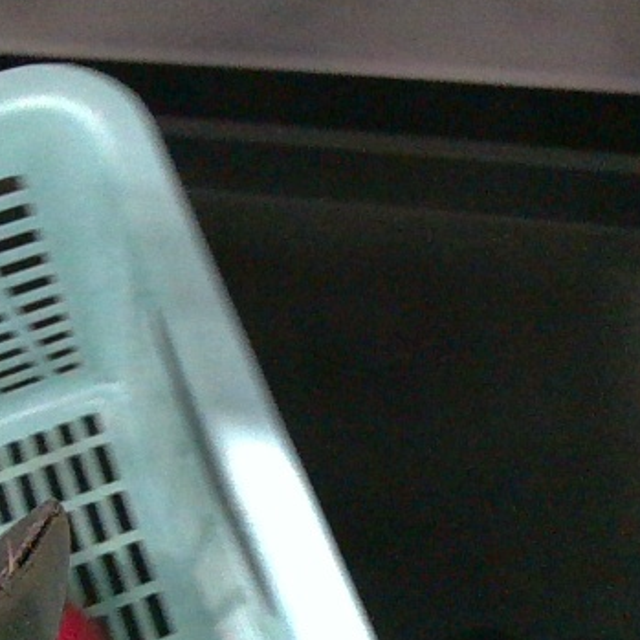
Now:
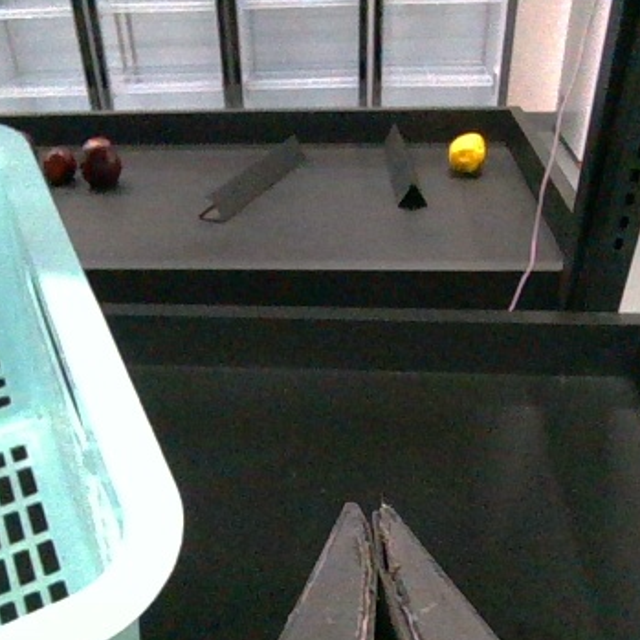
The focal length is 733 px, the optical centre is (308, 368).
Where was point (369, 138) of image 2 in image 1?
out of view
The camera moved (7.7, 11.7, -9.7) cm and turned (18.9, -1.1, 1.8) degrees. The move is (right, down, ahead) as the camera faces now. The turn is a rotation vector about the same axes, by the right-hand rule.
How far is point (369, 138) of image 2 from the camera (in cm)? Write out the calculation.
Same point in image 1: out of view, so can't triangulate
Estimated depth ~ 152.6 cm
